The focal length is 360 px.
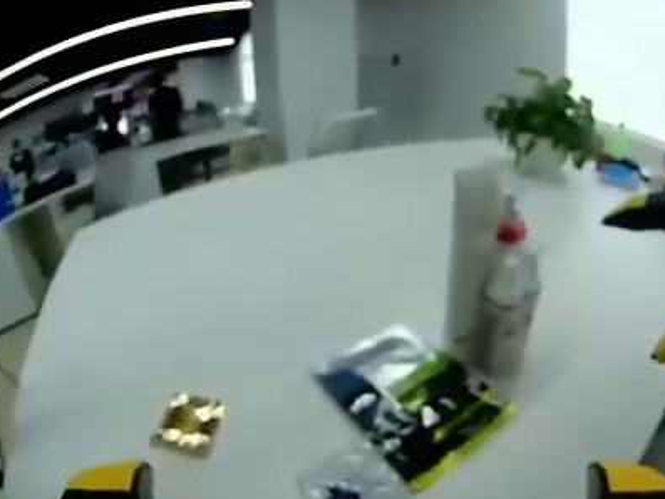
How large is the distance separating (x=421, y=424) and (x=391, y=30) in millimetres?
3712

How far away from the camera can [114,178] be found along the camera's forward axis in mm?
1789

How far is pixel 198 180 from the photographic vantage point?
3347 millimetres

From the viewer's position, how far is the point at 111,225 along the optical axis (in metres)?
0.878

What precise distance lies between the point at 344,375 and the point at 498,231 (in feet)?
0.628

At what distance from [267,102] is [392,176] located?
2.353m

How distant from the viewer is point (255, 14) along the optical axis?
2.645 m

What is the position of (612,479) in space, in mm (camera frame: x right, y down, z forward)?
(79, 63, 61)

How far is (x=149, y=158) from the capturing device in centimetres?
212.1

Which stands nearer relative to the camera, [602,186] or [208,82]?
[602,186]

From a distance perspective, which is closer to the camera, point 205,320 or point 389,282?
point 205,320

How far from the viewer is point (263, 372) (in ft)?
1.096

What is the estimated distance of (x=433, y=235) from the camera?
0.589 meters

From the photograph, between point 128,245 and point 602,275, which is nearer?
point 602,275

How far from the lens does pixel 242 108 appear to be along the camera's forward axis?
14.612 ft

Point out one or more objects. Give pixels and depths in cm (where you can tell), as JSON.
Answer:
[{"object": "gold foil packet", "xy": [191, 422], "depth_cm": 28.0}, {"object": "small clear packet", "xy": [347, 493]}, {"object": "black-and-green sachet", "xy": [434, 419], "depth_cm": 26.0}, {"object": "potted plant", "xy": [548, 121], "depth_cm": 83.9}]

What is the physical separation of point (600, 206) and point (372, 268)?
2.242 feet

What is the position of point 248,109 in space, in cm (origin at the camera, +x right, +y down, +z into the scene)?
(-113.8, -189.0, 443.8)
